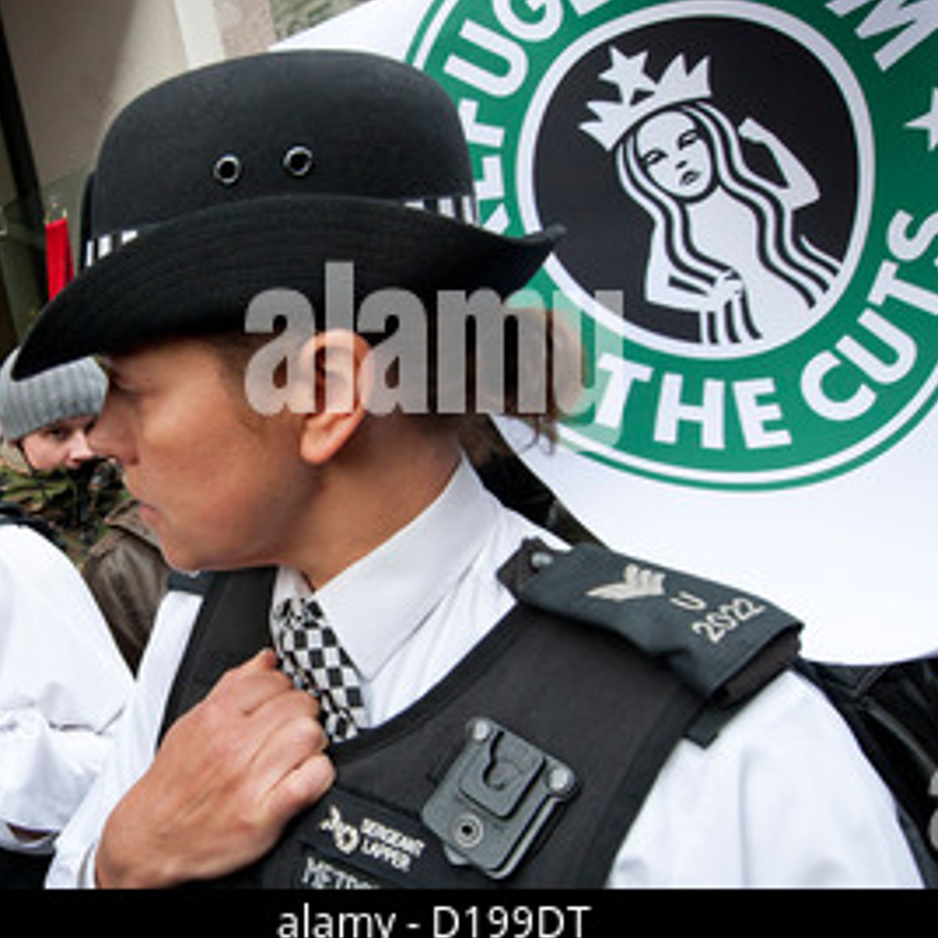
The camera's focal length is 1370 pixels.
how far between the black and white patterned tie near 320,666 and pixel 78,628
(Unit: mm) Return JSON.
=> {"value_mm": 601}
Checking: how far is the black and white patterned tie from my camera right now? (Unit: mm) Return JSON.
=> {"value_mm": 879}
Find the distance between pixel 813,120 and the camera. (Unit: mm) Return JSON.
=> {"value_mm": 1014}
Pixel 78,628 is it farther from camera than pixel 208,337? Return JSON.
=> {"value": true}
